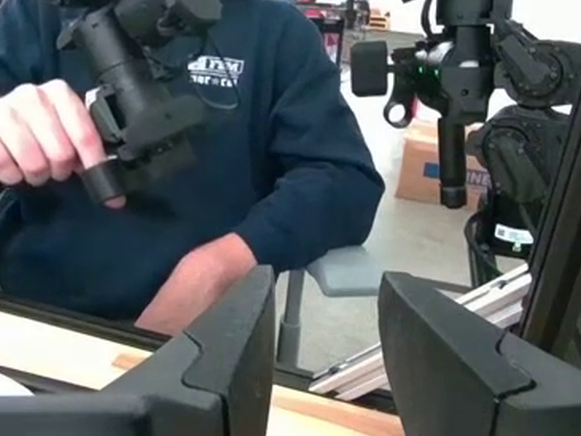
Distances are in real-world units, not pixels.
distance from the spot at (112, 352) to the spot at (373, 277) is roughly 24.2 cm
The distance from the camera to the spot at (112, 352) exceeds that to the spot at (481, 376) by 31.5 cm.
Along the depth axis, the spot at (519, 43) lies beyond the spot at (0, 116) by 13.0 cm.
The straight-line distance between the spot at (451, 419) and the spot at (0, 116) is 31.1 cm.
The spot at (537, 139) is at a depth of 46.4 cm.
